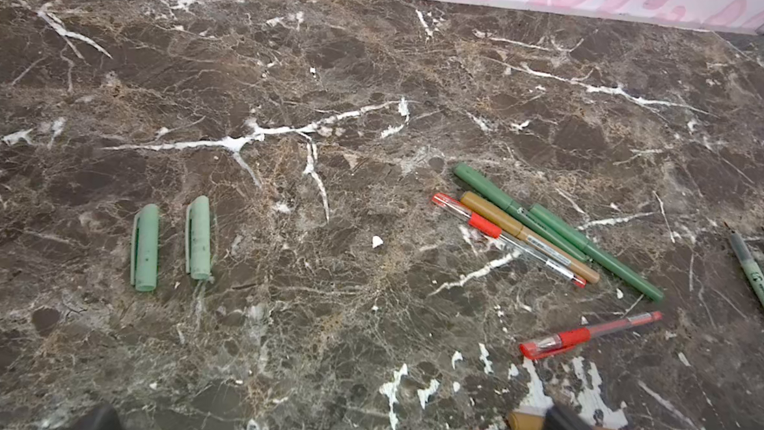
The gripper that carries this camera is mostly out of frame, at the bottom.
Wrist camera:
approach-axis distance from the fingertips to the red pen at column 535, row 349 (centimetres) ... 18.5
the red pen at column 535, row 349 sideways correction (centimetres) ... 16.1 to the right
left or right from the fingertips to the tan pen at column 470, row 200 ... right
